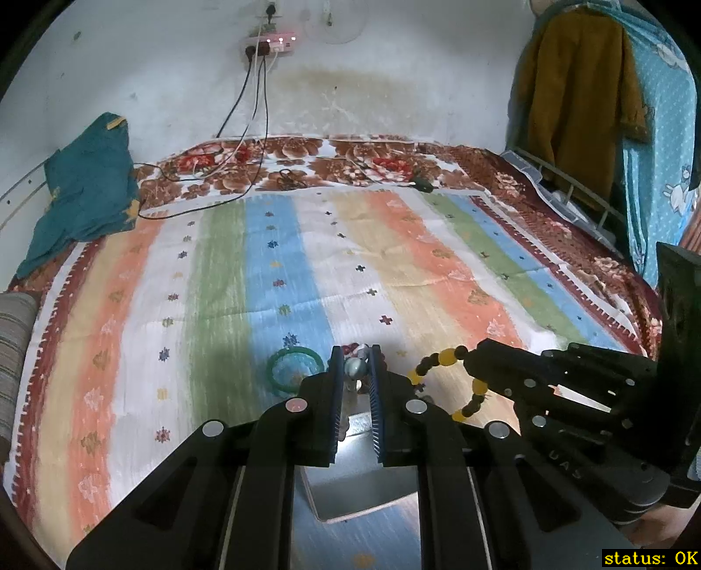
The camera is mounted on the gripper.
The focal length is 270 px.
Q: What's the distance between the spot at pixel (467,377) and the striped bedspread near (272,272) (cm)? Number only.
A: 35.2
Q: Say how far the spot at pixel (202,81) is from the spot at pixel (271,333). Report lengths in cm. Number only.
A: 88.9
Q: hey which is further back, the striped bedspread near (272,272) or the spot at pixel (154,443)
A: striped bedspread near (272,272)
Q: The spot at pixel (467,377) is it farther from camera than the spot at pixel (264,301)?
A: No
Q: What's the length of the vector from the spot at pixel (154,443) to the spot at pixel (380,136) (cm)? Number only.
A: 112.2
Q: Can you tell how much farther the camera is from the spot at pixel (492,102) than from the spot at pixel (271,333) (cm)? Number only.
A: 55.4
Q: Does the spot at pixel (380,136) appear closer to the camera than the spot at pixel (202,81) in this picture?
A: No
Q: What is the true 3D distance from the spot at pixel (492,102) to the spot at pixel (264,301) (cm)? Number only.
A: 129.5
